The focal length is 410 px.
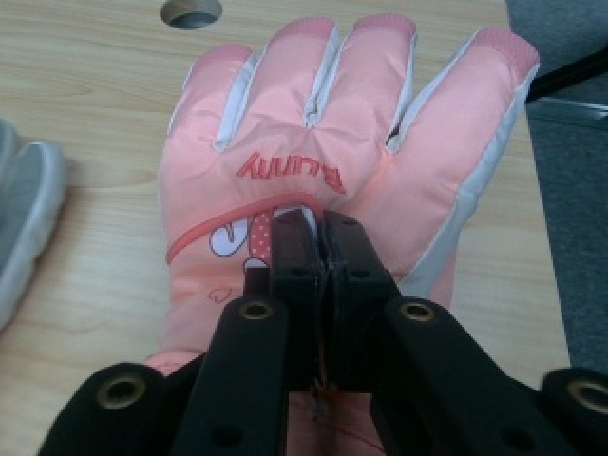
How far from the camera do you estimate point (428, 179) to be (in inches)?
5.03

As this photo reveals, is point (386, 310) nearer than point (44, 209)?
Yes

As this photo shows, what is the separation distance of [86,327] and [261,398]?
0.173m

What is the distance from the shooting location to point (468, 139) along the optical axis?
0.131 meters

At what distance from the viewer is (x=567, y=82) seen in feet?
3.506

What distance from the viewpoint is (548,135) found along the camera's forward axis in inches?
43.58

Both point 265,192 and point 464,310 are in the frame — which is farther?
point 464,310

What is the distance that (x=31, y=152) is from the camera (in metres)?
0.203

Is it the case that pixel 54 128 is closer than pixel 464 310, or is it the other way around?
pixel 464 310

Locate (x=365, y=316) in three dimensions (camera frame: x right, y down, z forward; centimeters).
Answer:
(1.2, 1.7, 8.0)

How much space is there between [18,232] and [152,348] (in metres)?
0.085

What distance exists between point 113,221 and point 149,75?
0.121 metres

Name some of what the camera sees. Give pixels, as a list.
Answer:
- pink glove (344, 143)

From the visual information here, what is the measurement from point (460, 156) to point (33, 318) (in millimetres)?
202

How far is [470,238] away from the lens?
0.765 ft

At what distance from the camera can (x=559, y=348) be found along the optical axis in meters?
0.206

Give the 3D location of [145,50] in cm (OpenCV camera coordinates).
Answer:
(-11.8, -13.2, 29.7)

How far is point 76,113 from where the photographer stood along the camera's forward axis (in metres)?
0.261
